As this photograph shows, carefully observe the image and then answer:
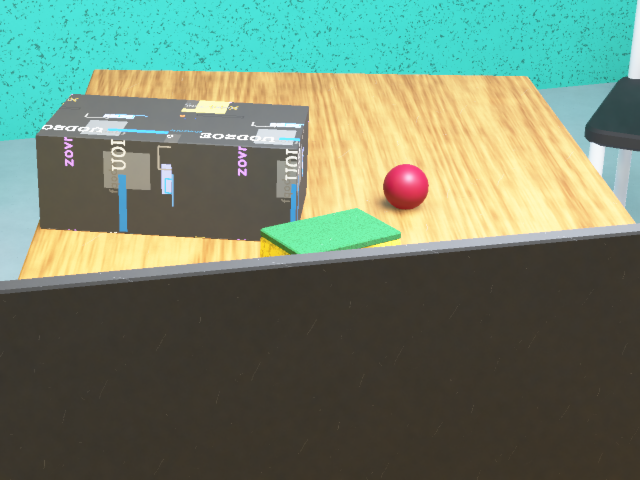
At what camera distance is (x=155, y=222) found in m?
1.09

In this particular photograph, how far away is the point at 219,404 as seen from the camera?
0.52 m

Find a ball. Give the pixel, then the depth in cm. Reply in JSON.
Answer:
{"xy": [405, 186], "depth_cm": 114.6}

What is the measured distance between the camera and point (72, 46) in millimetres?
3667

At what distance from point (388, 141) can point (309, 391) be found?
0.83 metres

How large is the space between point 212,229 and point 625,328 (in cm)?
57.4

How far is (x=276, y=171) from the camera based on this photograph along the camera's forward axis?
106.8 centimetres

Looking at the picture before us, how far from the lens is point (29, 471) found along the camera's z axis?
1.668 ft

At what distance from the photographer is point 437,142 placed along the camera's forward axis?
134.6 cm

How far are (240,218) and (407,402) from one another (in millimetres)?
555

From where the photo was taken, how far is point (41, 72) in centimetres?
365.9

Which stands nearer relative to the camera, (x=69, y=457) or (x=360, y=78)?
(x=69, y=457)

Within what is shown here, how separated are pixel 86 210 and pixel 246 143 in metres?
0.14

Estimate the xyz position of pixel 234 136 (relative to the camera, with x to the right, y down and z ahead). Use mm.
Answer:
(-69, -84, 1082)

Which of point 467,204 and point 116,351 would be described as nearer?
point 116,351

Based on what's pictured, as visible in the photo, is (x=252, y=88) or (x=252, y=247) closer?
(x=252, y=247)

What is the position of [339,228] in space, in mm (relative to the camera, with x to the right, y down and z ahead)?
(15, -9, 1029)

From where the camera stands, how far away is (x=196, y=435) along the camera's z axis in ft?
1.72
